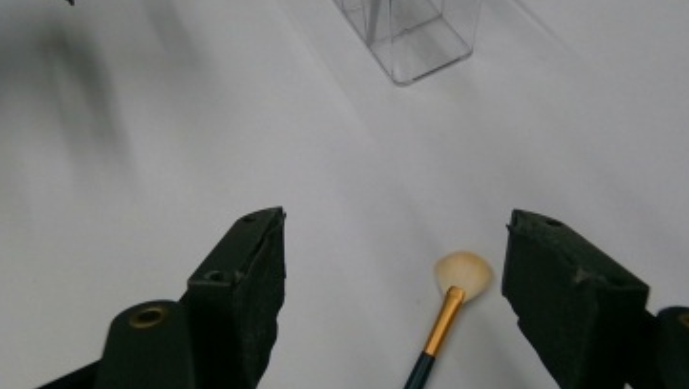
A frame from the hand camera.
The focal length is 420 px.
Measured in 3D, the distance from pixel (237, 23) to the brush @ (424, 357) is 0.280 m.
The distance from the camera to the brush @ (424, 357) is 0.192 m.
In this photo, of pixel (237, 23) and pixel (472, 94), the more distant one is pixel (237, 23).
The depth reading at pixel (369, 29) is 0.276 m.
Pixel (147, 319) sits 0.068 m from the camera.
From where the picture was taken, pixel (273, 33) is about 0.318 m away.
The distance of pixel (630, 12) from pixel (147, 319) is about 0.337 m.
